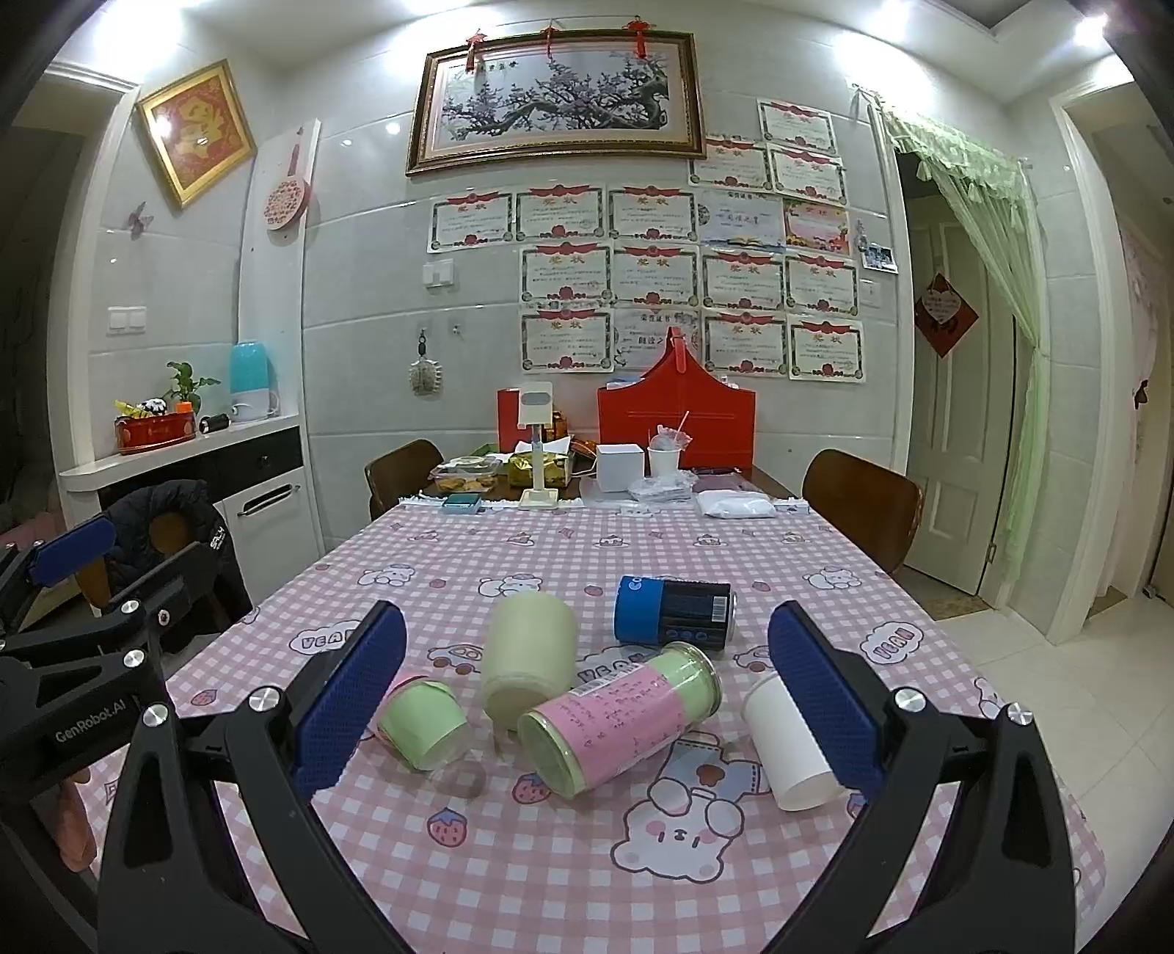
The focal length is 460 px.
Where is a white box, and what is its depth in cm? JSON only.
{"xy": [621, 467], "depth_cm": 97.6}
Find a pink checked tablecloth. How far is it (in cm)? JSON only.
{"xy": [588, 867], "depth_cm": 19.5}
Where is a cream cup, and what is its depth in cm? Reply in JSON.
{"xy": [529, 657], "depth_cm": 32.4}
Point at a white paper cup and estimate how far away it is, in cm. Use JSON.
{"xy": [793, 742], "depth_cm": 23.1}
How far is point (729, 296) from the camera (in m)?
1.257
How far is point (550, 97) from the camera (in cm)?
110.8
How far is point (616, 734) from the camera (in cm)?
25.0
